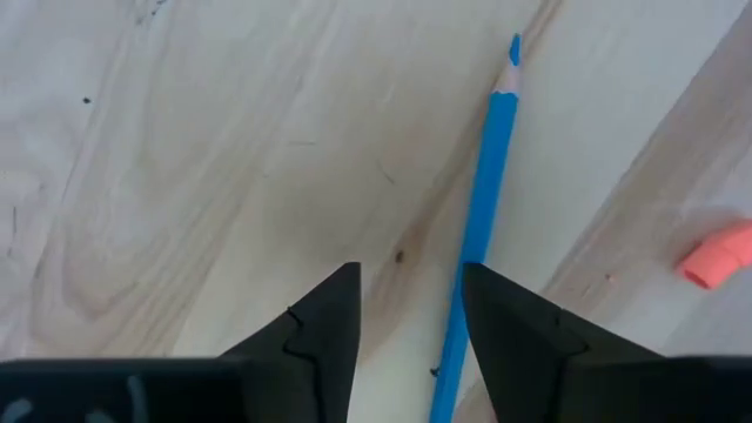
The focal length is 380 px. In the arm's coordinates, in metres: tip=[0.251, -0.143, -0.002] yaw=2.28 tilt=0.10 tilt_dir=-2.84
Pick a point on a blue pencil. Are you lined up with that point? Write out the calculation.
Blue pencil: at (481, 223)
Going straight down, the gripper lands at: (411, 273)
Offset right in the picture ≈ 0.020 m
Offset up in the picture ≈ 0.016 m
Picture right, in the arm's axes = (cos(yaw), sin(yaw)) = (cos(2.28), sin(2.28)) = (-0.651, 0.759)
Picture up, in the arm's axes = (-sin(yaw), cos(yaw)) = (-0.759, -0.651)
Move = offset right × picture right + offset up × picture up = 0.020 × (-0.651, 0.759) + 0.016 × (-0.759, -0.651) = (-0.025, 0.005) m
New position = tip + move = (0.251, -0.143) + (-0.025, 0.005) = (0.226, -0.138) m
Length of the move = √((-0.025)² + 0.005²) = 0.025 m
Lined up (within 0.02 m)? 0.025 ≥ 0.02, so no
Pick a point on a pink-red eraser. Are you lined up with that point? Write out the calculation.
Pink-red eraser: at (717, 254)
Going straight down, the gripper lands at: (411, 273)
Offset right in the picture ≈ 0.086 m
Offset up in the picture ≈ 0.008 m
Picture right, in the arm's axes = (cos(yaw), sin(yaw)) = (cos(2.28), sin(2.28)) = (-0.651, 0.759)
Picture up, in the arm's axes = (-sin(yaw), cos(yaw)) = (-0.759, -0.651)
Move = offset right × picture right + offset up × picture up = 0.086 × (-0.651, 0.759) + 0.008 × (-0.759, -0.651) = (-0.062, 0.060) m
New position = tip + move = (0.251, -0.143) + (-0.062, 0.060) = (0.189, -0.083) m
Length of the move = √((-0.062)² + 0.060²) = 0.086 m
Lined up (within 0.02 m)? 0.086 ≥ 0.02, so no
